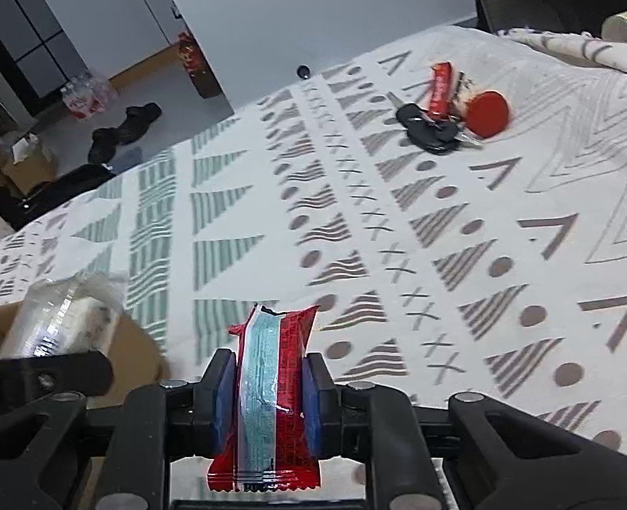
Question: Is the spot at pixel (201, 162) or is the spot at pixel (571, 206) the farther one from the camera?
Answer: The spot at pixel (201, 162).

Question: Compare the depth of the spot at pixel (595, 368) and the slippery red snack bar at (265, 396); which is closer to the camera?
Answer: The slippery red snack bar at (265, 396).

